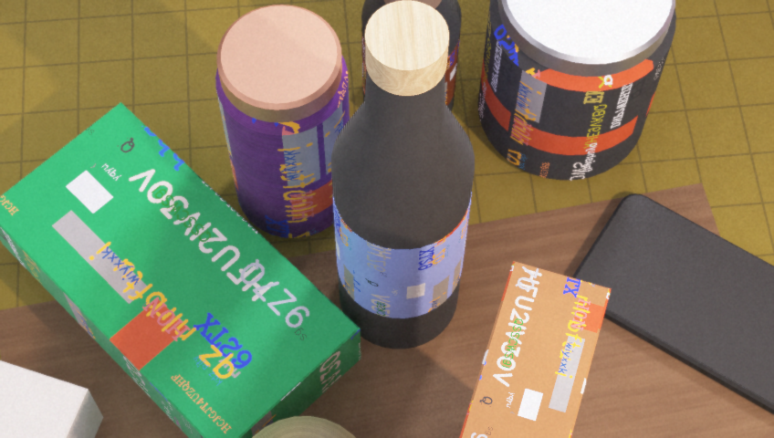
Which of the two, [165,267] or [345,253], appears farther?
[165,267]

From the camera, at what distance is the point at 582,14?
0.65 meters

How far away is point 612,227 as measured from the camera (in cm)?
71.4

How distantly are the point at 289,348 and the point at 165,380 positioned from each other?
59 mm

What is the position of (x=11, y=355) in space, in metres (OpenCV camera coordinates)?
(-0.185, 0.067, 0.689)

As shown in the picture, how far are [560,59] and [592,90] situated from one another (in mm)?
24

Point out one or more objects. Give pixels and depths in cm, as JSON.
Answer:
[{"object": "bottle", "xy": [402, 185], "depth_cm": 55.3}]

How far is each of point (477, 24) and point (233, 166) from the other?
18.1 centimetres

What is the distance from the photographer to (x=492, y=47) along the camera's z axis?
2.216ft

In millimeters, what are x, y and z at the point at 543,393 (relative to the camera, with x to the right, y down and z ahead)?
(54, 60, 480)

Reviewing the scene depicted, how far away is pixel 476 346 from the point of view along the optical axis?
27.28 inches

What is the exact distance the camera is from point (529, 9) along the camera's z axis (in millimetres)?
647

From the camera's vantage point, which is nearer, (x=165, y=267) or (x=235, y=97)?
(x=235, y=97)

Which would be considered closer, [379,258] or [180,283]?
[379,258]

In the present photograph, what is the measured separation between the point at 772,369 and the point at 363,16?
0.26m

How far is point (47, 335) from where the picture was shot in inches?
27.33

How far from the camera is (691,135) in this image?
0.75m

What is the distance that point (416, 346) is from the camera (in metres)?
0.69
